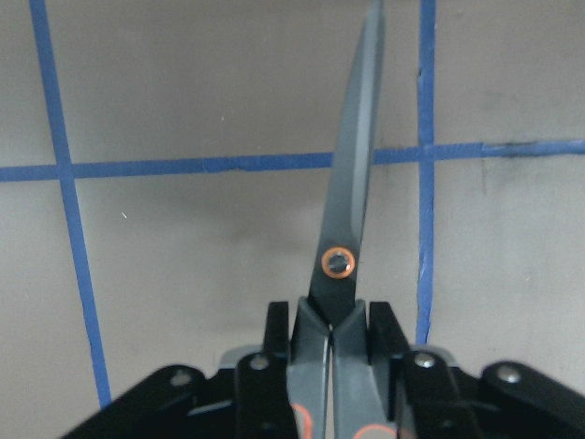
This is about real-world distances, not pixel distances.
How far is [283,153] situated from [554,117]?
0.578ft

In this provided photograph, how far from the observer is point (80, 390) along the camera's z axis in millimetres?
325

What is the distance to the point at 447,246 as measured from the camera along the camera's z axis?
29.8 centimetres

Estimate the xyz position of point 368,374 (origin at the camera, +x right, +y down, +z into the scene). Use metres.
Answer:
(0.024, 0.050, 0.140)

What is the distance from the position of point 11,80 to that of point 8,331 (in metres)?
0.174

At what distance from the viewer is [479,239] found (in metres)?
0.296

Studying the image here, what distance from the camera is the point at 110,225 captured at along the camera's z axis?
296mm

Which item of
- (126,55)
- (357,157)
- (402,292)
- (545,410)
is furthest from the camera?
(402,292)

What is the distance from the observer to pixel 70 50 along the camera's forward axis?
272 millimetres

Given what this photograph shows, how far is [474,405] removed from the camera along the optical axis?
99mm

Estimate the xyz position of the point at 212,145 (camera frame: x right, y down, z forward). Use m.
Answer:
(-0.051, -0.048, 0.284)

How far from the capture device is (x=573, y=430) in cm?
8.4

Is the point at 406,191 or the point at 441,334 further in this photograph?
the point at 441,334

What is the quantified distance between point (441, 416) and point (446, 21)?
251 millimetres

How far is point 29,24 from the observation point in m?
0.269

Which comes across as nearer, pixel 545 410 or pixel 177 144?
pixel 545 410

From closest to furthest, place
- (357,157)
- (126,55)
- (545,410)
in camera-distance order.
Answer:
(545,410) → (357,157) → (126,55)

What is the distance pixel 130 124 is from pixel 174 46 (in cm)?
5.7

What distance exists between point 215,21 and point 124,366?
24.5cm

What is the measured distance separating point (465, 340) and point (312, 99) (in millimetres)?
201

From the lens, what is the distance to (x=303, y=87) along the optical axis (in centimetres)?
27.5

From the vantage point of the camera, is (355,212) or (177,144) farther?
(177,144)

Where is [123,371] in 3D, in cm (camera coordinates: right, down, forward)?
(-12.3, 11.0, 32.0)
